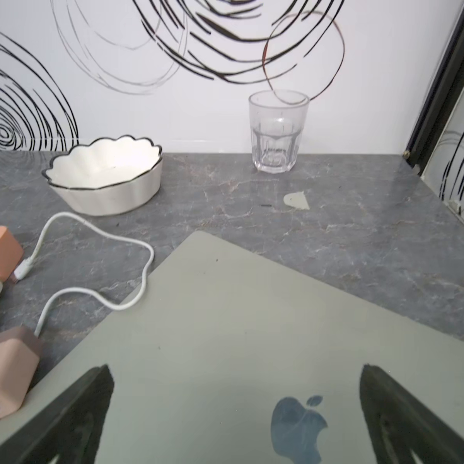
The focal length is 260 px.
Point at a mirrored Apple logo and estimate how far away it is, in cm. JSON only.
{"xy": [299, 424], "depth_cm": 14.9}
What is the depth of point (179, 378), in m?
0.169
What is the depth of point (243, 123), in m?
0.462
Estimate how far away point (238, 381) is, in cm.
16.7
